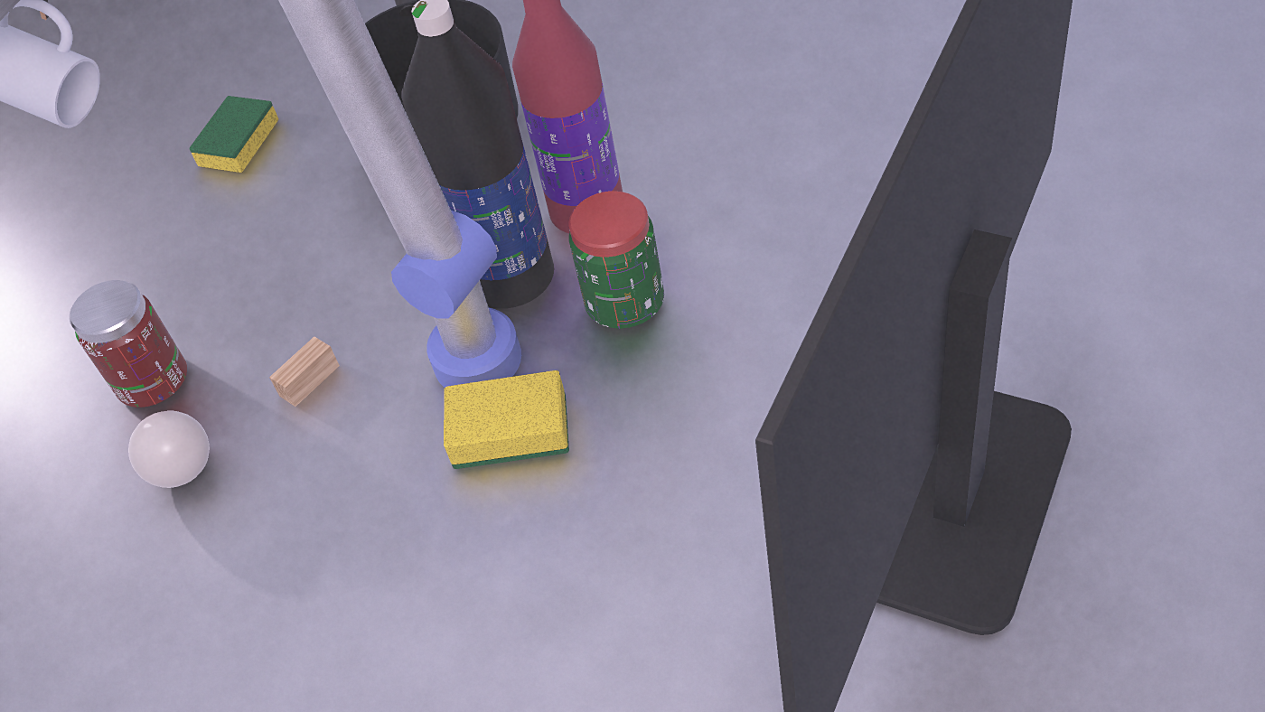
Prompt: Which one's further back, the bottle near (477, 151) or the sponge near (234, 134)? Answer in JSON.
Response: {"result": "sponge"}

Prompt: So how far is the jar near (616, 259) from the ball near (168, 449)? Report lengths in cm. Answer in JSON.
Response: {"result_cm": 41.2}

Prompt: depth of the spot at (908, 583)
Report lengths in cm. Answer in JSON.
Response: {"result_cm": 104.5}

